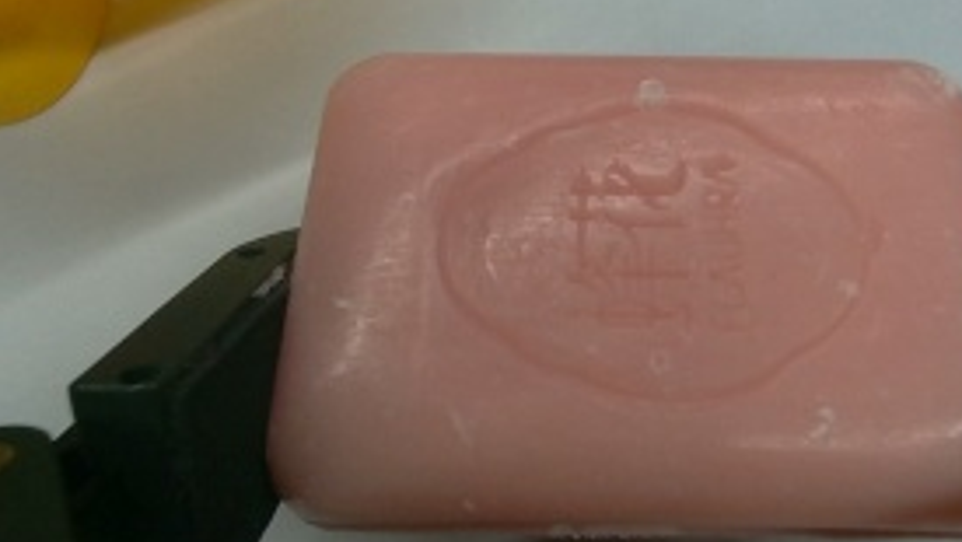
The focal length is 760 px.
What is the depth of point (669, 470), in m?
0.07
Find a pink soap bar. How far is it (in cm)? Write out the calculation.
Pixel: (655, 319)
Edges: (655, 61), (655, 533)
Size in the image = 533 − 61 = 472 px
Real size ≈ 4.5 cm
Distance = focal length × real size ÷ size in the image = 760 × 4.5 ÷ 472 = 7.2 cm
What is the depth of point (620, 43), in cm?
14.5
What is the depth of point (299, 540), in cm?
10.7
